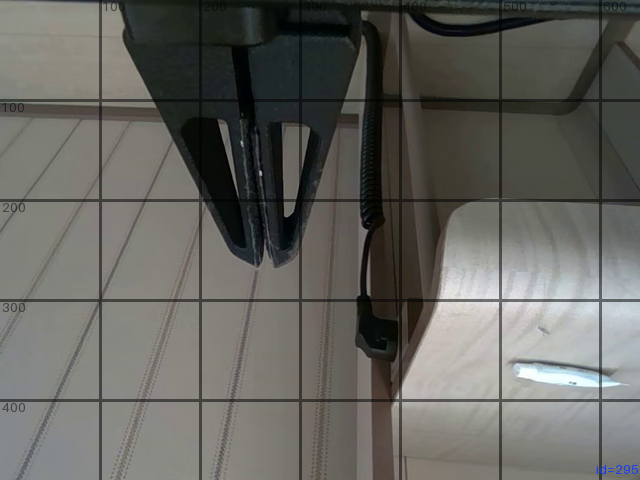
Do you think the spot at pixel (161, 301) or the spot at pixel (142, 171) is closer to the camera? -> The spot at pixel (161, 301).
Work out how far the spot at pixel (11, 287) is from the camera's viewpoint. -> ~633 mm.
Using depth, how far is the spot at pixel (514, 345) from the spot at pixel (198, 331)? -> ~435 mm.
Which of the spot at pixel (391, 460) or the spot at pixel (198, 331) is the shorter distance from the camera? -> The spot at pixel (391, 460).
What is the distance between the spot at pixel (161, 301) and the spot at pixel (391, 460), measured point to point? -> ~411 mm.
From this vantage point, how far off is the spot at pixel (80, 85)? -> ~898 mm.
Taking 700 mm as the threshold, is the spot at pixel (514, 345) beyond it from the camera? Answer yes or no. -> No.
